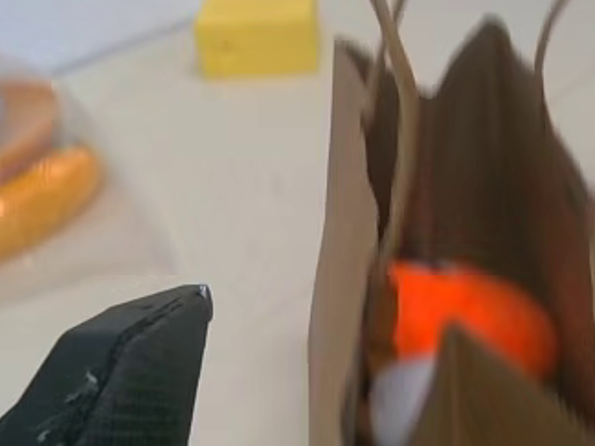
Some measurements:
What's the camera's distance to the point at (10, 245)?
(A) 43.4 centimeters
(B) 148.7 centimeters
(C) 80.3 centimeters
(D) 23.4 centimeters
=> A
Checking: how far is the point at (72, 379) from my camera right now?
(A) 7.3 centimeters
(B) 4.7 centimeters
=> A
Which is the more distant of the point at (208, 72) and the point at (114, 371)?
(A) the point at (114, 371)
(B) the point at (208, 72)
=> B
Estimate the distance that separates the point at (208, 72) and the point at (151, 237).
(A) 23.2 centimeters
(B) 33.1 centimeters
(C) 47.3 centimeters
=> A
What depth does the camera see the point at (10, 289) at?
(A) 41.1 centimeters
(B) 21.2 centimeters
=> A
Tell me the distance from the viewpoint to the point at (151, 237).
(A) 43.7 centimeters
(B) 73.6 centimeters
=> A
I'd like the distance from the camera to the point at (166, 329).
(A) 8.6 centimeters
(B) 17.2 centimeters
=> A
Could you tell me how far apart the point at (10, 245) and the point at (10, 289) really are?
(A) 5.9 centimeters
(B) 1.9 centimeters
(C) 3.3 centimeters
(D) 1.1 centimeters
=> C
